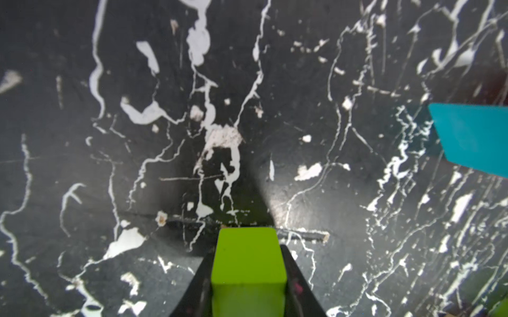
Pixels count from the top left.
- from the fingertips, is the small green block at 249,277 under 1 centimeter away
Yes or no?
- no
